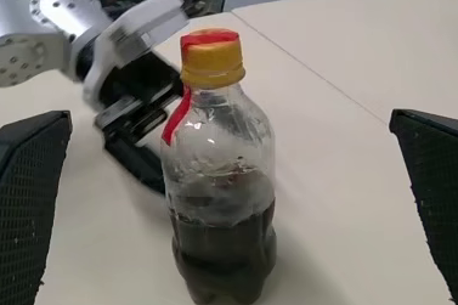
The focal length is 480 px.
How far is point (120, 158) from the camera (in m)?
0.32
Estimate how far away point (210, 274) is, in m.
0.26
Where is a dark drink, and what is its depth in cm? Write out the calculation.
Pixel: (222, 248)
Edge pixels: (217, 28), (220, 297)
Size in pixels = sqrt((220 - 217)^2 + (297 - 28)^2) = 269 px
True size: about 15.0 cm
Depth = focal length * true size / size in pixels = 480 * 15.0 / 269 = 26.8 cm
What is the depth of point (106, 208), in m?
0.34
